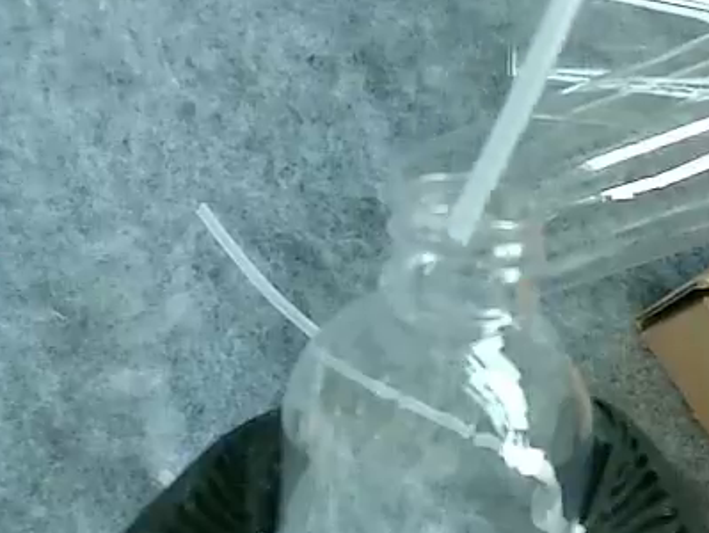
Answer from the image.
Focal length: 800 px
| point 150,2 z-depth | 22cm |
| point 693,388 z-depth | 18cm |
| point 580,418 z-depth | 11cm |
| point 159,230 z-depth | 20cm |
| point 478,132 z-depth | 21cm |
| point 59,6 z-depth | 21cm |
